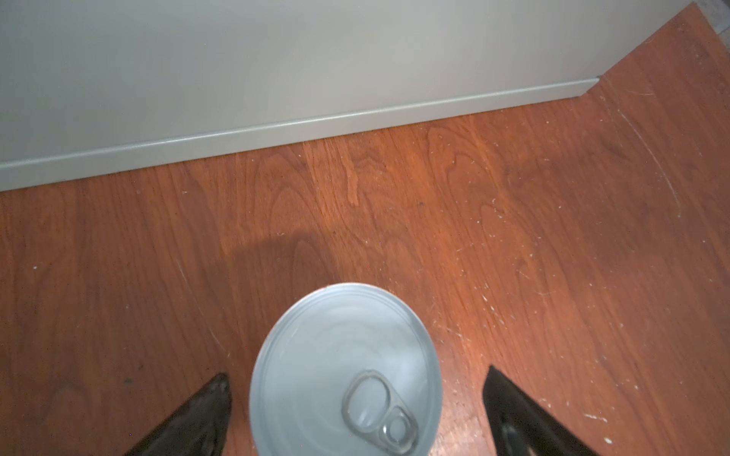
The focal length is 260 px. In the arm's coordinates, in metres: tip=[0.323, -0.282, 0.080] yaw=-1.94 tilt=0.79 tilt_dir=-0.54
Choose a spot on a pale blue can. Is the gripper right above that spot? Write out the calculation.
Pale blue can: at (345, 371)
Where the gripper would land: (353, 382)
Gap right in the picture ≈ -0.004 m
Gap up in the picture ≈ 0.004 m
Picture right, in the arm's axes = (cos(yaw), sin(yaw)) = (cos(-1.94), sin(-1.94)) = (-0.361, -0.933)
Picture up, in the arm's axes = (-sin(yaw), cos(yaw)) = (0.933, -0.361)
Move = gap right · picture right + gap up · picture up = -0.004 · (-0.361, -0.933) + 0.004 · (0.933, -0.361) = (0.005, 0.002) m
New position = tip + move = (0.323, -0.282) + (0.005, 0.002) = (0.328, -0.280) m
Length of the move = √(0.005² + 0.002²) = 0.005 m
Lined up (within 0.02 m)? 0.005 < 0.02, so yes
